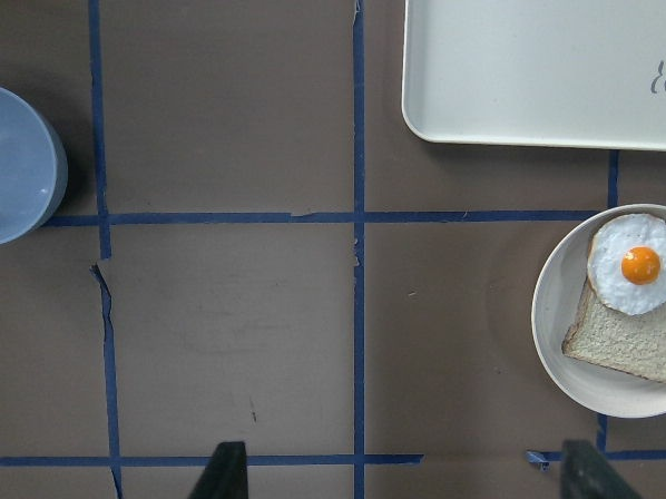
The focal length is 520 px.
Query: left or right for the plate at (552, 323)
Result: right
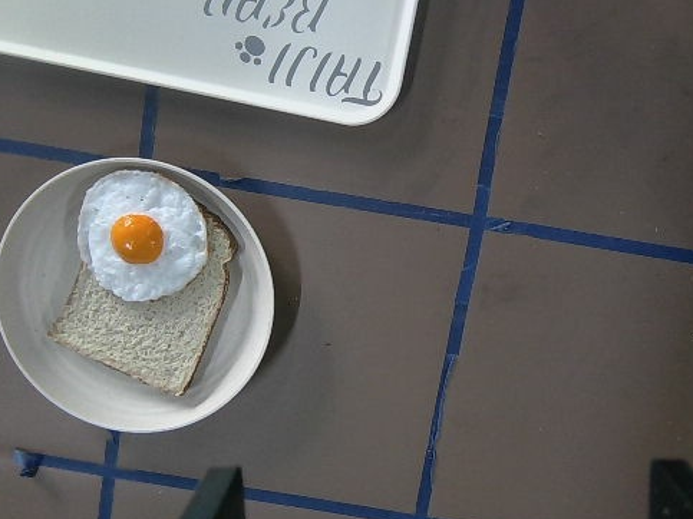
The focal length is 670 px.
Query: left or right for the plate at (32, 324)
Result: left
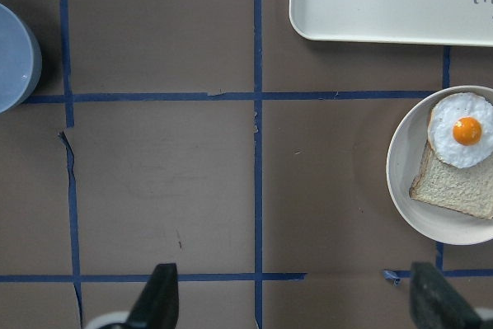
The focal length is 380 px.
Query: left or right for the plate at (403, 155)
Result: right
